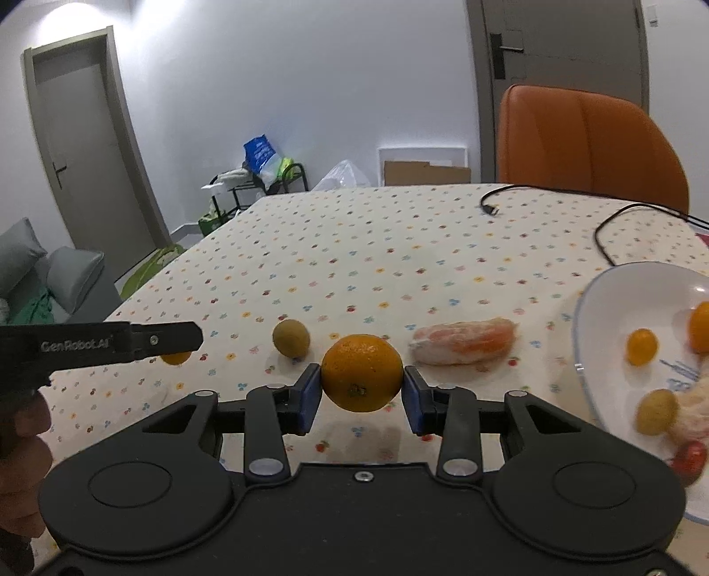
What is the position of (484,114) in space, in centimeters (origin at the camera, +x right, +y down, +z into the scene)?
(57.2, -84.9, 133.5)

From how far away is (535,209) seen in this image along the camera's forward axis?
365 mm

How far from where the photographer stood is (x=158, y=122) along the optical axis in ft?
6.434

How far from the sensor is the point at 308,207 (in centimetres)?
47.8

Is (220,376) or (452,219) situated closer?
(220,376)

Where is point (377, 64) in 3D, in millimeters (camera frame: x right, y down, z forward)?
(66, -1139, 1358)

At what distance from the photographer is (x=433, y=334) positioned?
0.201 metres

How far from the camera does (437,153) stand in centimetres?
152.9

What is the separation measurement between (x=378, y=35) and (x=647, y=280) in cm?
165.8

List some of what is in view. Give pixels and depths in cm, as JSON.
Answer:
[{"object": "large orange", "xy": [361, 373], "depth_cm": 12.4}]

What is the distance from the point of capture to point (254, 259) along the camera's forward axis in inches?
14.40

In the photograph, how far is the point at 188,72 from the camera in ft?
5.388

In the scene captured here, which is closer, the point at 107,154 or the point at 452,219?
the point at 452,219

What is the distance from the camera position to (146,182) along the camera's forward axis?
7.098 ft

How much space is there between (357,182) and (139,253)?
201.5 cm

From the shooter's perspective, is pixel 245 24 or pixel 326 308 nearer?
pixel 326 308

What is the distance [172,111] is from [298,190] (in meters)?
1.260

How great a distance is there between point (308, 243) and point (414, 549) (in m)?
0.358
